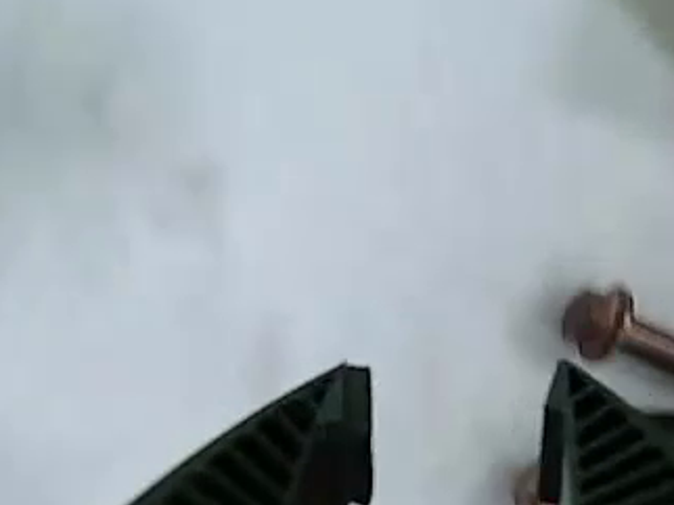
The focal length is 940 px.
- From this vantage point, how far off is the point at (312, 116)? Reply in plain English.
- It's roughly 0.229 m from the lens.
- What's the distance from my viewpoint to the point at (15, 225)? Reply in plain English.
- Looks like 0.222 m.
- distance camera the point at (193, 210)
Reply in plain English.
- Around 0.225 m.
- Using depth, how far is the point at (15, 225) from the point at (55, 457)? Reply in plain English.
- Somewhere around 0.053 m.
